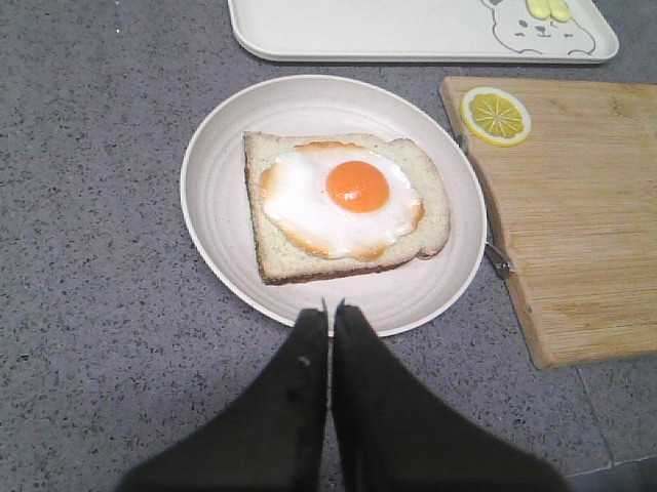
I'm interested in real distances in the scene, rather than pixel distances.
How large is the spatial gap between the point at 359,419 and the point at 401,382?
0.034ft

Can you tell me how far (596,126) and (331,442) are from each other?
0.340 meters

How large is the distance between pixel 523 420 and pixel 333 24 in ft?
1.132

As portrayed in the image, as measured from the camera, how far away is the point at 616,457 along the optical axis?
0.981ft

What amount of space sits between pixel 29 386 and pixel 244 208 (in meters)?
0.152

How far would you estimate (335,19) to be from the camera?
17.66 inches

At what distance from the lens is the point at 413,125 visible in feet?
1.228

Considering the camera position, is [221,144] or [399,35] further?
[399,35]

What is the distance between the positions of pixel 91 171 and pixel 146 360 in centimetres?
12.9

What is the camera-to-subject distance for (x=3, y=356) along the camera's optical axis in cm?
25.8

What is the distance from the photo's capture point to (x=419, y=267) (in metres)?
0.333

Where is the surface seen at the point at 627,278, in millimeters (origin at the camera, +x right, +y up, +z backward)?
(208, -38, -354)

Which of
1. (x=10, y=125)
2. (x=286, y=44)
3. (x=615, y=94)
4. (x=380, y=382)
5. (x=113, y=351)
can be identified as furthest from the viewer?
(x=615, y=94)

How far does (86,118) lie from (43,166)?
0.046m

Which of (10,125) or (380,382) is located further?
(10,125)

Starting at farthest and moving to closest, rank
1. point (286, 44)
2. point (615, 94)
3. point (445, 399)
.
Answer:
point (615, 94) → point (286, 44) → point (445, 399)

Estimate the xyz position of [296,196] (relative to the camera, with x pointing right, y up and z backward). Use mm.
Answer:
(-21, 17, -314)

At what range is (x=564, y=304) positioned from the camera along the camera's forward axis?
33.1 centimetres

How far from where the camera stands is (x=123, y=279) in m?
0.291

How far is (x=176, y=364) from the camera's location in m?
0.274

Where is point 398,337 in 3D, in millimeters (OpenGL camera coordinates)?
(43, -70, -309)

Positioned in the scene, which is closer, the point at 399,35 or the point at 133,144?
the point at 133,144

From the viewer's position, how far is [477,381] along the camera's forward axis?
11.99 inches
